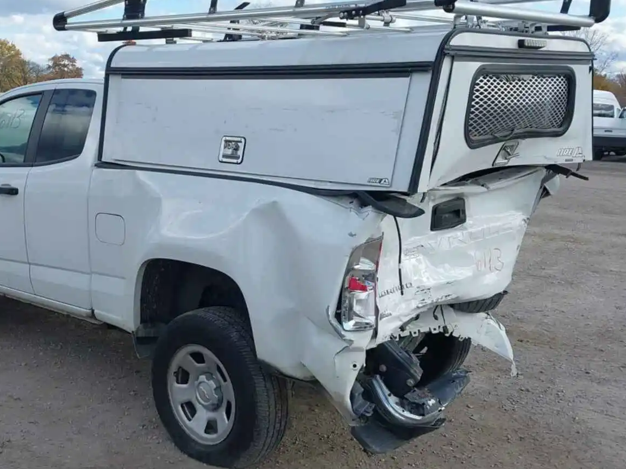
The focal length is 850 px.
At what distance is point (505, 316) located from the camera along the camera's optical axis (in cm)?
763

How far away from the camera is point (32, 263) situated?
5.48m

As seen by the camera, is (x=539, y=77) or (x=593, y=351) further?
(x=593, y=351)

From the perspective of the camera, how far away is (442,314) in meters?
4.67

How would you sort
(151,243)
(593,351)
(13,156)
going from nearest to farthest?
(151,243) < (13,156) < (593,351)

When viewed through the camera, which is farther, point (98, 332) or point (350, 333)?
point (98, 332)

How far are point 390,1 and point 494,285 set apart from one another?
1.79 m

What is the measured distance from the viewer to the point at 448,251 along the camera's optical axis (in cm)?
438

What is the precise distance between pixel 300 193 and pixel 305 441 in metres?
1.63

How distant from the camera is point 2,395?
5331 mm

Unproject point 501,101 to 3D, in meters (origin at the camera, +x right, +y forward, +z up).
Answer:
(0.89, 4.11, 0.63)

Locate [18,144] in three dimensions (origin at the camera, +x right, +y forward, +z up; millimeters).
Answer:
(-2005, 5681, 617)

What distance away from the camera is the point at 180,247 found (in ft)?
14.2

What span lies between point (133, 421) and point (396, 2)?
2.87 meters

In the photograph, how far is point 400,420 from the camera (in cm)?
400

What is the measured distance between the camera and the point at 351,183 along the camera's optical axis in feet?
12.6

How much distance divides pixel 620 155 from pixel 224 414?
28.9m

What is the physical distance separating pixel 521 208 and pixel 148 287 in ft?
7.16

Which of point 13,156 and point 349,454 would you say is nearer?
point 349,454

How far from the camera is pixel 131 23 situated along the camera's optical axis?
478 centimetres

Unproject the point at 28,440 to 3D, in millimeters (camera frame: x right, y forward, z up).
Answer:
(-1613, 4685, -1170)

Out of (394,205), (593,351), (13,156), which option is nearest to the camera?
(394,205)

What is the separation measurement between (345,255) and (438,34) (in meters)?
1.03
